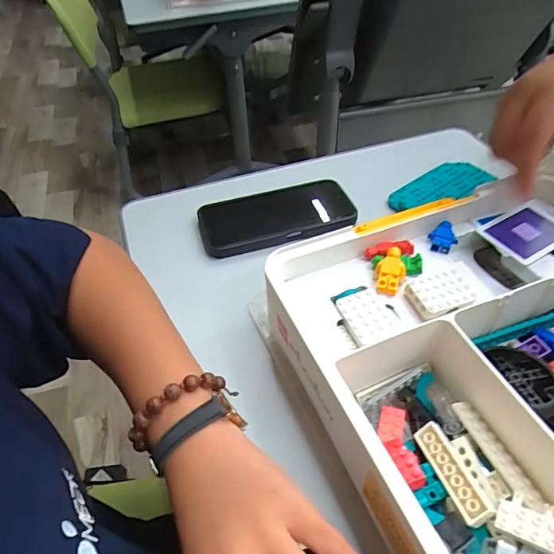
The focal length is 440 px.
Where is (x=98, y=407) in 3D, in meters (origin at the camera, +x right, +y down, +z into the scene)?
(-0.434, 0.316, 1.074)

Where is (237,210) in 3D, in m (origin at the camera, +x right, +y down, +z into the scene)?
(-0.046, -0.077, 0.512)

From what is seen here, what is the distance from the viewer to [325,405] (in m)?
0.291

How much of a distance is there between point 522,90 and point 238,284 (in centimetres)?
30.1

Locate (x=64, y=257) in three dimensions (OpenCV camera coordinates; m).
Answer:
(-0.153, -0.014, 0.320)

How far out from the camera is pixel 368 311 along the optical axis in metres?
0.325

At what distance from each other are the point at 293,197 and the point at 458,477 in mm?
343

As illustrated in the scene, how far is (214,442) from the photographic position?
0.258m

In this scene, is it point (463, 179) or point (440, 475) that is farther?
point (463, 179)

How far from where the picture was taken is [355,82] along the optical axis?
1.073 metres

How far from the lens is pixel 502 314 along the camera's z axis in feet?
1.115

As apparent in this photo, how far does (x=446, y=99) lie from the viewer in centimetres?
135.4

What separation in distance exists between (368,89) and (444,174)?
2.168 ft

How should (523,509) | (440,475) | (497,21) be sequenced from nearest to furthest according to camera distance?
(523,509) < (440,475) < (497,21)

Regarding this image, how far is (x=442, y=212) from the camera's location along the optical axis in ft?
1.308

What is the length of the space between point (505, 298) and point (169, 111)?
1252 millimetres

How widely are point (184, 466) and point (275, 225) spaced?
0.295 metres

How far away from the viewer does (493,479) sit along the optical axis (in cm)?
28.0

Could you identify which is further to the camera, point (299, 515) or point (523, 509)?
point (523, 509)

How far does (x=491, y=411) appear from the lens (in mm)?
310

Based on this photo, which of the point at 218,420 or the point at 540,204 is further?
the point at 540,204

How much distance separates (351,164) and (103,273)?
0.409 m

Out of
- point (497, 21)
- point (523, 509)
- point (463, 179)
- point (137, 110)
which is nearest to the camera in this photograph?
point (523, 509)
